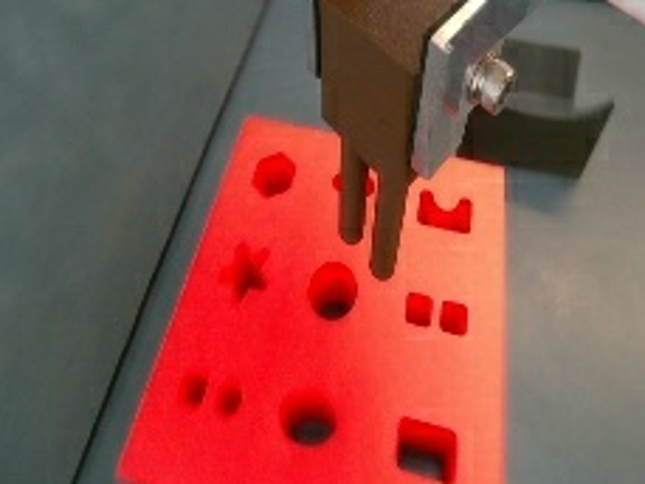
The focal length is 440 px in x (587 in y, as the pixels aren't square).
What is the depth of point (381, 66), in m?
0.12
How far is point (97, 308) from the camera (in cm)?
33.1
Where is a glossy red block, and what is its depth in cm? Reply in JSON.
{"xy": [294, 392], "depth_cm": 28.5}
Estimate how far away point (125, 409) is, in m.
0.33
